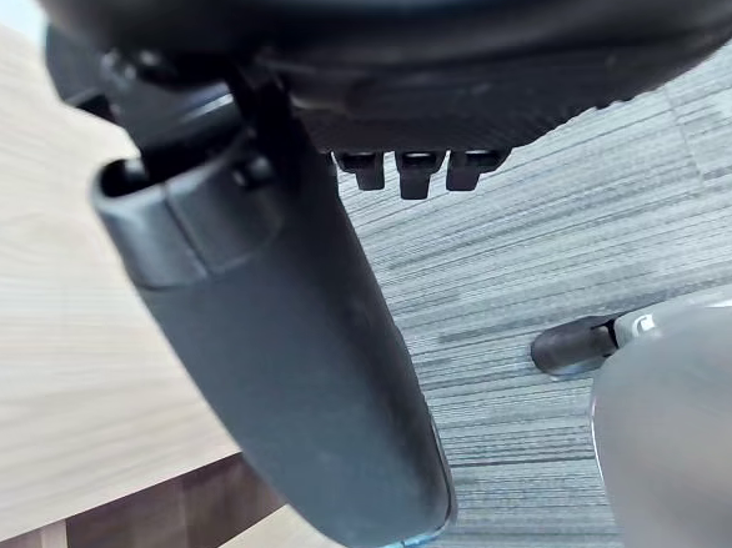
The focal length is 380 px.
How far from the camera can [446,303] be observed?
621mm

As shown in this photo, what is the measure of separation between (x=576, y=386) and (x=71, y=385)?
58.4 cm

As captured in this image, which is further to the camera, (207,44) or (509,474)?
(509,474)

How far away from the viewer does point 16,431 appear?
0.928 ft

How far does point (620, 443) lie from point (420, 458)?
153 mm

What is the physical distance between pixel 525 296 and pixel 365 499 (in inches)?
21.75

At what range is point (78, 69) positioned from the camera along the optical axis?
49 mm

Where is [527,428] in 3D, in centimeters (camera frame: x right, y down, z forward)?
(23.6, 22.6, 54.9)

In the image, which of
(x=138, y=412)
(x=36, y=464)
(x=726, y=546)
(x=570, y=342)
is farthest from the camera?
(x=570, y=342)

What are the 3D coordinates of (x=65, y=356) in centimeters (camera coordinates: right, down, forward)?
(-25.6, 7.0, 32.5)

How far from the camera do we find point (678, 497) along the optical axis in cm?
14.8

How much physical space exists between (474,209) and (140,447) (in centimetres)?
53.9

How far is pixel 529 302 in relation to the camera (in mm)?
564

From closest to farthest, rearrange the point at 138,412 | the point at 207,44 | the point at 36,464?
1. the point at 207,44
2. the point at 36,464
3. the point at 138,412

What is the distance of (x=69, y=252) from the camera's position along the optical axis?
34.7 centimetres

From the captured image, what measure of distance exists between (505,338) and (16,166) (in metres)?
0.603

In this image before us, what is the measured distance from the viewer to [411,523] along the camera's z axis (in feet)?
0.250

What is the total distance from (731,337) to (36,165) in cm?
50.7

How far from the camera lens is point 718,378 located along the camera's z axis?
0.518 feet

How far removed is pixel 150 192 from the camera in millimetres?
43

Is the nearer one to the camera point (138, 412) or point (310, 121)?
point (310, 121)

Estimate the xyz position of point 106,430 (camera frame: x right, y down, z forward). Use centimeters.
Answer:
(-23.0, 13.9, 33.9)

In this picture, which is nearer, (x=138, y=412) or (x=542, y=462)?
(x=138, y=412)
